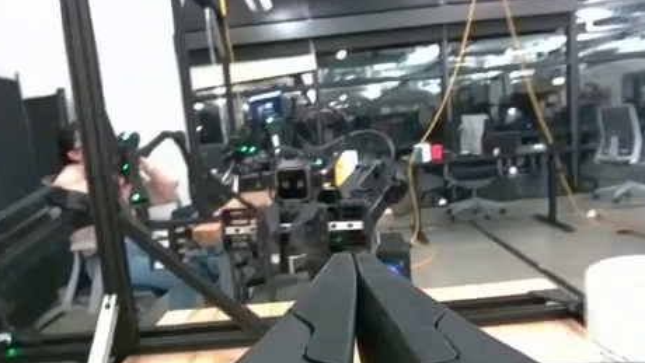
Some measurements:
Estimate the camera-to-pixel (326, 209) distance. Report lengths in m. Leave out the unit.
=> 0.55
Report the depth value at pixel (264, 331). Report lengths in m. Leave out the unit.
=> 0.73
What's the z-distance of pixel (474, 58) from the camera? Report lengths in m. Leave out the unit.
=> 4.64
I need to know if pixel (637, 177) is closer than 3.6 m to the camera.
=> no
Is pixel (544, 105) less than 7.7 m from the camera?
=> yes
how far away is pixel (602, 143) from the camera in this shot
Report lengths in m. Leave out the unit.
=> 4.59
